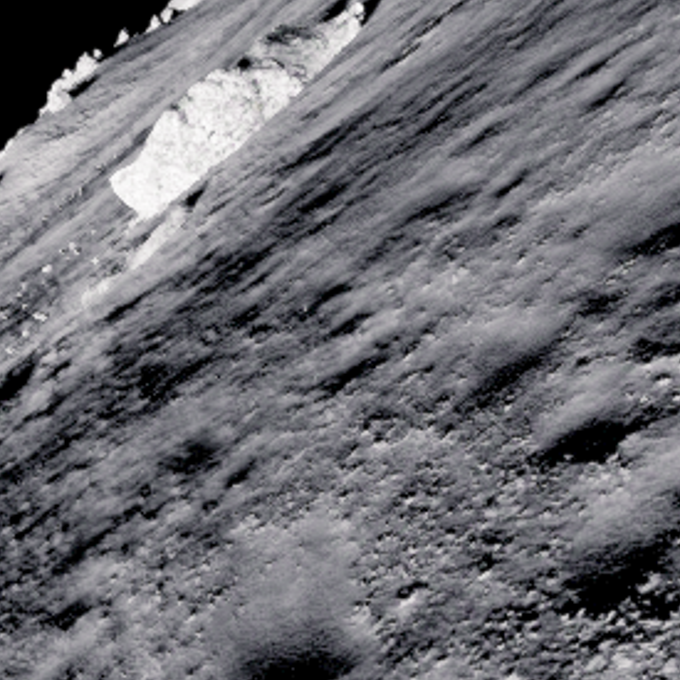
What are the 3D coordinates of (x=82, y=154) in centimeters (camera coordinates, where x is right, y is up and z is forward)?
(-2393, 1737, 7304)

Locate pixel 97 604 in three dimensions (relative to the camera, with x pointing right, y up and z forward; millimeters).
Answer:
(-2392, -2592, 7975)

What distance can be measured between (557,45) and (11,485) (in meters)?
11.1

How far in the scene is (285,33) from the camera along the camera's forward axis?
86.4 feet

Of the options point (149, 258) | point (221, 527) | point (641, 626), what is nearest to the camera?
point (641, 626)

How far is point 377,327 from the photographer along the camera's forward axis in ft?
26.7

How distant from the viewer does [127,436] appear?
1121cm

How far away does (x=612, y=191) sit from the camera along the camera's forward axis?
677 cm

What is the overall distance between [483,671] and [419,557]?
1.08m

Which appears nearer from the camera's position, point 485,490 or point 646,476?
point 646,476

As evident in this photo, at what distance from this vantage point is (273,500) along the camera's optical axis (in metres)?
7.05

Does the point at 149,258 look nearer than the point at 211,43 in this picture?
Yes

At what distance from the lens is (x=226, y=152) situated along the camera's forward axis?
23904 millimetres

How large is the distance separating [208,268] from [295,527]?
383 inches

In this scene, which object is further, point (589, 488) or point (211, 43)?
point (211, 43)

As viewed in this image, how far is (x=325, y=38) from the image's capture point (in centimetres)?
2480

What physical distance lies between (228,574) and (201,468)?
210 centimetres

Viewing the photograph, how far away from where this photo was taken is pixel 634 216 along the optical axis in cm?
626

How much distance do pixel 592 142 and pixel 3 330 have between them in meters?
28.7

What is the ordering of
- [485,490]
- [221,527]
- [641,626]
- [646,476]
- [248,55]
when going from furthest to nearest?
[248,55], [221,527], [485,490], [646,476], [641,626]

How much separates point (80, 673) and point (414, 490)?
3710 mm

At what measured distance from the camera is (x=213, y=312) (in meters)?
12.9

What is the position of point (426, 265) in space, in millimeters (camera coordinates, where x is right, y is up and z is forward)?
(917, 803, 8367)
